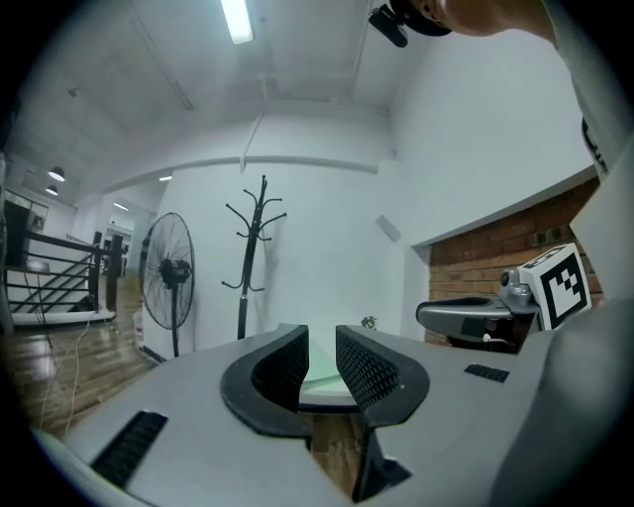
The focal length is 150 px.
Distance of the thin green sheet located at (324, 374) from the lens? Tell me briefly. Depth: 47.6 cm.
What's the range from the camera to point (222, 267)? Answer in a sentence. Its depth is about 106.9 cm.
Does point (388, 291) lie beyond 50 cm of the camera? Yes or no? yes
